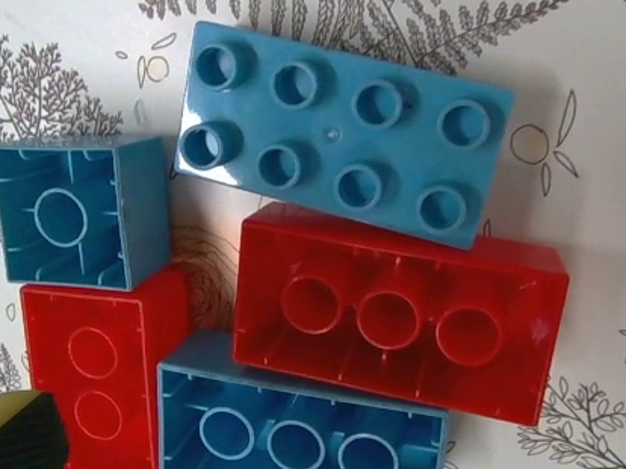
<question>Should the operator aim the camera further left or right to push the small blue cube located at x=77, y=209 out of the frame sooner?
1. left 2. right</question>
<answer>2. right</answer>
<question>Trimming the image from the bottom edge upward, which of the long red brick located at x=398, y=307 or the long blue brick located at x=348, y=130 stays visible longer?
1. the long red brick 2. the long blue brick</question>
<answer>2. the long blue brick</answer>
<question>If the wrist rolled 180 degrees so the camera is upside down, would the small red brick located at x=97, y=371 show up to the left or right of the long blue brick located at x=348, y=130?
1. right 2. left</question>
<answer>1. right</answer>
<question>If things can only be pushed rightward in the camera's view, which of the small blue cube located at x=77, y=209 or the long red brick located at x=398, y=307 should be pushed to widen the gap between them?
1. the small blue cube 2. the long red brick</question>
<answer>2. the long red brick</answer>
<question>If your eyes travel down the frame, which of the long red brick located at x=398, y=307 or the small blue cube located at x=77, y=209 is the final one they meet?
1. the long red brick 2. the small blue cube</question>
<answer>1. the long red brick</answer>
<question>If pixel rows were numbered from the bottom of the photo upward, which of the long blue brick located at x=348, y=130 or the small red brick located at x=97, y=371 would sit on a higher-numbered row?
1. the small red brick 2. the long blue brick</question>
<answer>2. the long blue brick</answer>
